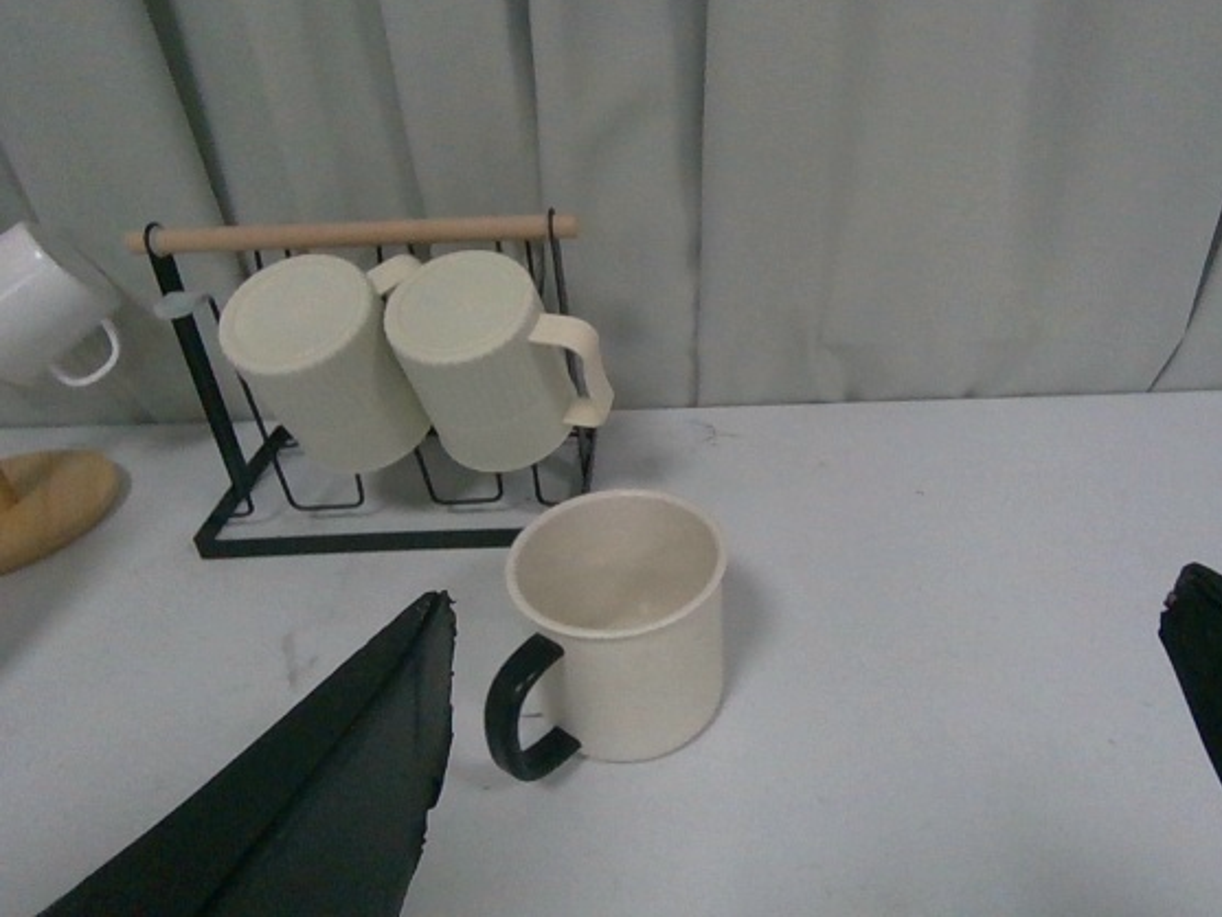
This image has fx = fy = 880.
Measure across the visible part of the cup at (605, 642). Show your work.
Physical size ≈ 11.8 cm
Endpoints: (603, 759), (608, 491)
Apparent size = √((608 - 603)² + (759 - 491)²) = 268 px
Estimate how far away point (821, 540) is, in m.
0.51
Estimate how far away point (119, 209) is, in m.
0.52
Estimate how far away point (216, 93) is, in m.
0.50
